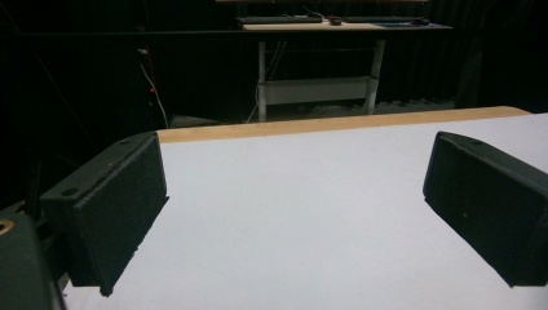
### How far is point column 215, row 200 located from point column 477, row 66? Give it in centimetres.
158.7 centimetres.

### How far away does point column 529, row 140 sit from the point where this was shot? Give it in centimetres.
46.4 centimetres.

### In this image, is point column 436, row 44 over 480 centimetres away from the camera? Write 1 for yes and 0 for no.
0

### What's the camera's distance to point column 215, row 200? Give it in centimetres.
32.0 centimetres.

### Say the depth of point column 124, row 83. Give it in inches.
55.6 inches.

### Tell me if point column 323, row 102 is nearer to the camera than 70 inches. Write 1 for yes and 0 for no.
0

